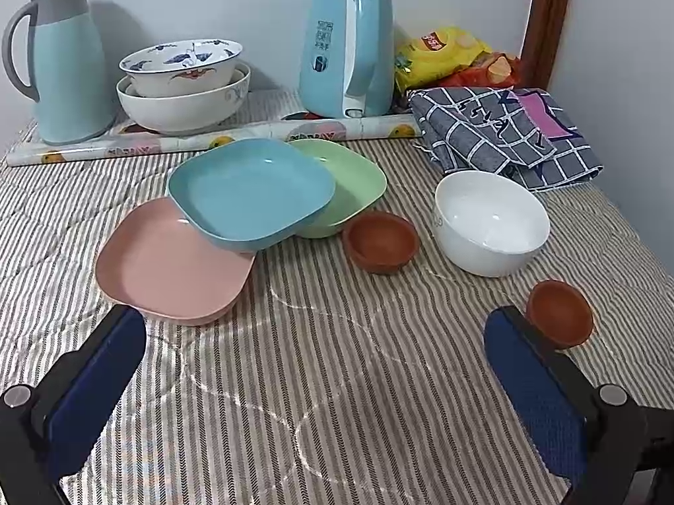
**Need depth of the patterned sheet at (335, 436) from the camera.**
Approx. 24.9 cm

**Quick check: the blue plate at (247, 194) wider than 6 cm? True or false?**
True

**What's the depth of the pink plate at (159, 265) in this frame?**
Approx. 35.8 cm

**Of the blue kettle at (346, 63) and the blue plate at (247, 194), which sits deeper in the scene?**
The blue kettle

